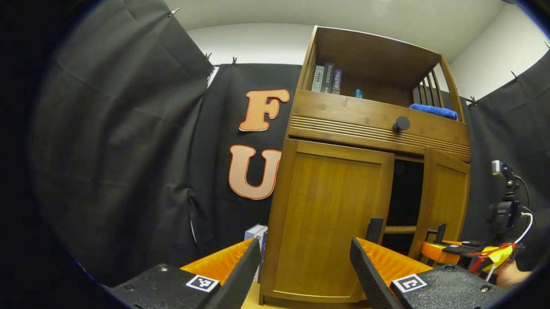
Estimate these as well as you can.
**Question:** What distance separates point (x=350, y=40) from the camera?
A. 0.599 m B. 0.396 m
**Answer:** A

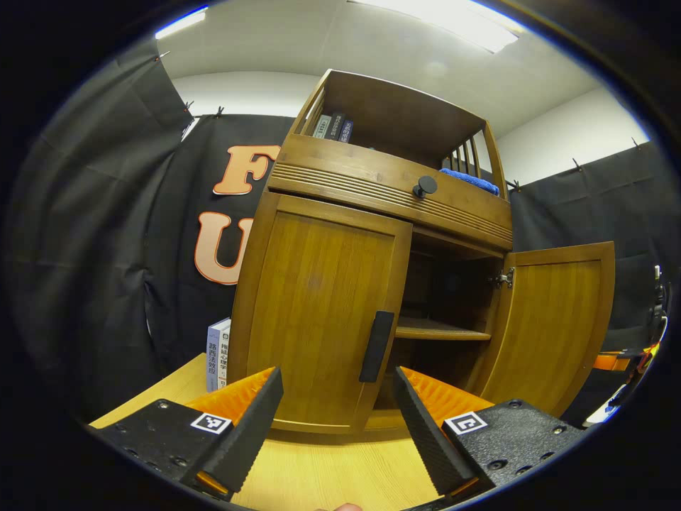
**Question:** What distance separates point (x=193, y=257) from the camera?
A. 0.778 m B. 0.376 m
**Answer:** A

